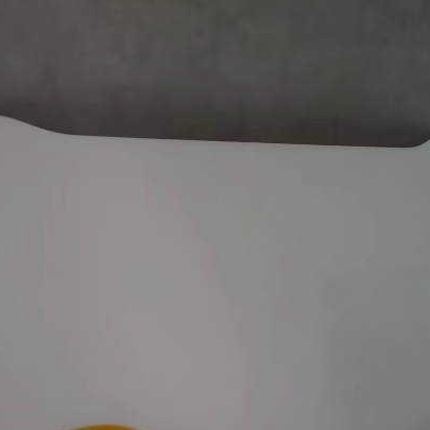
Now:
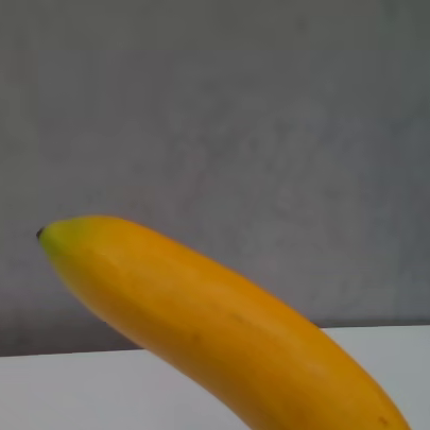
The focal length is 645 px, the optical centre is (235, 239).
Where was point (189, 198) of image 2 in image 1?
out of view
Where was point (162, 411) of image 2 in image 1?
[385, 199]
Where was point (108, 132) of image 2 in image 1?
out of view
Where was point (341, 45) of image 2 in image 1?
out of view
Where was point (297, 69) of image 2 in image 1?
out of view
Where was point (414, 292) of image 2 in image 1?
out of view
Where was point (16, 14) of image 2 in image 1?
out of view
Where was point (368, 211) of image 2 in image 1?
out of view
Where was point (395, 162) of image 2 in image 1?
out of view
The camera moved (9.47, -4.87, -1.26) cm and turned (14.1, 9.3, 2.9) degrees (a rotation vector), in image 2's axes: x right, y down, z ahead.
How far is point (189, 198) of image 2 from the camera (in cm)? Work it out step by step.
Same point in image 1: out of view, so can't triangulate
Estimated depth ≈ 54.6 cm
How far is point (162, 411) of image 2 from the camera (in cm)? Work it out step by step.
Same point in image 1: (385, 199)
Lens distortion: small
Without the rotation = (385, 199) rotated by (-14.1, -9.3, -2.9) degrees = (280, 354)
Shift in x = 280 - 162 = 118 px
Pixels from centre = 280 - 235 = 45 px
Depth = (focal length × move right - pixels from centre × move ahead) / shift = (645 × 9.47 - 45 × (-1.26)) / 118 = (6108.15 - (-56.7)) / 118 = 6164.85 / 118 = 52.2 cm
